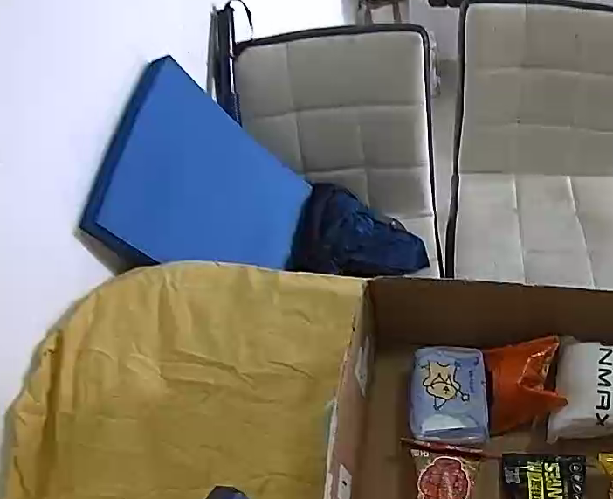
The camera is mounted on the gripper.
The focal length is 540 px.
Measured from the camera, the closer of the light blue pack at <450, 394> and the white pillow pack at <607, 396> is the white pillow pack.
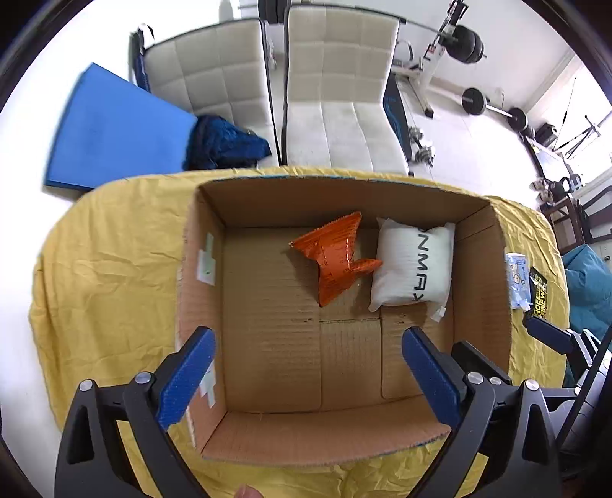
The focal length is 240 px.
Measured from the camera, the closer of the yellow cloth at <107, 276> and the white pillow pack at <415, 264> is the white pillow pack.
